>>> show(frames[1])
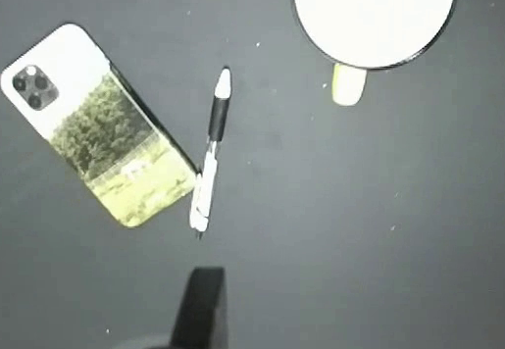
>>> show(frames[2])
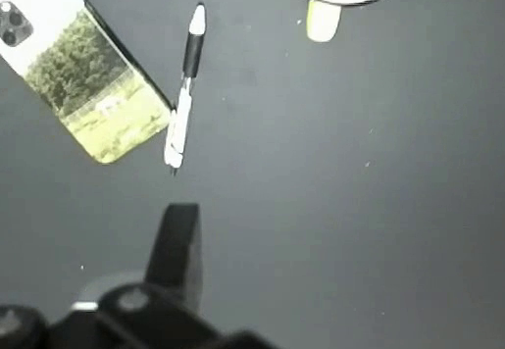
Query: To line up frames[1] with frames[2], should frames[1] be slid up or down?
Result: up
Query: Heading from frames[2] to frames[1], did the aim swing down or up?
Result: up
